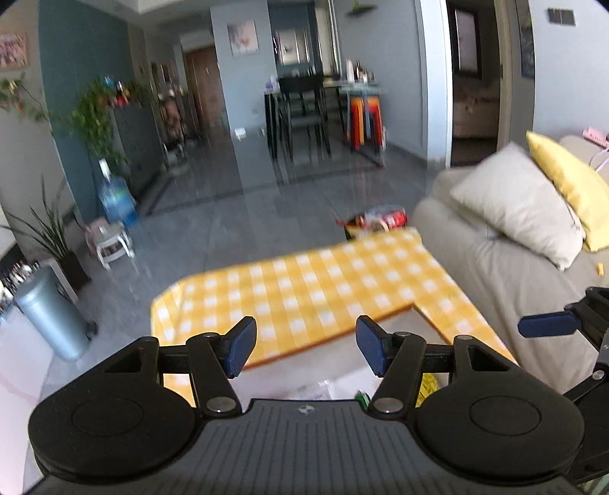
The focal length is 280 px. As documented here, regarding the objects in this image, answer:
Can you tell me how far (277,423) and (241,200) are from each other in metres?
2.10

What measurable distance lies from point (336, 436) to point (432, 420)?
22mm

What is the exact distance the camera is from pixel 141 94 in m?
2.60

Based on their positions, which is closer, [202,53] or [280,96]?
[280,96]

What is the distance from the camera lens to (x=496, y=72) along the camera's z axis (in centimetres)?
311.6

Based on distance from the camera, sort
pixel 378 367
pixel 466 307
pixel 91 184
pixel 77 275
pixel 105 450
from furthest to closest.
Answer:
pixel 91 184 → pixel 77 275 → pixel 466 307 → pixel 378 367 → pixel 105 450

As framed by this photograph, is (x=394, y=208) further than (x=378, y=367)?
Yes

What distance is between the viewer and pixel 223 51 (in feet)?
11.42

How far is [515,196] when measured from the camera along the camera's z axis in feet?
1.97

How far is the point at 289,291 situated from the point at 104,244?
1523 millimetres

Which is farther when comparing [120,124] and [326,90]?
[326,90]

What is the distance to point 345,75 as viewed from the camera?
273.6cm

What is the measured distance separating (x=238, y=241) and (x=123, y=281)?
2.392 feet

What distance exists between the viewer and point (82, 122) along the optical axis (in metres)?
1.52

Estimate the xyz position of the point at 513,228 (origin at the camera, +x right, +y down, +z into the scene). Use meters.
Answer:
(0.534, -0.071, 0.591)

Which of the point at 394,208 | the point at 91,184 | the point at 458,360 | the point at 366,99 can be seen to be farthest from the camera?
the point at 366,99

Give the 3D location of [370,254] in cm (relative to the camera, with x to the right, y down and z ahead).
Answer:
(15.0, -0.3, 65.6)

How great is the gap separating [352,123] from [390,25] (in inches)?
43.10

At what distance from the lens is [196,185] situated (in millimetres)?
2500

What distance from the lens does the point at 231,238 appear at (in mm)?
1625

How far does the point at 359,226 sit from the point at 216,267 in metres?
0.77

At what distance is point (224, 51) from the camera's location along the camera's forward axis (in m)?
3.49

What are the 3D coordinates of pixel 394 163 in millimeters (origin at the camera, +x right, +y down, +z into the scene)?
(794, -839, 2401)
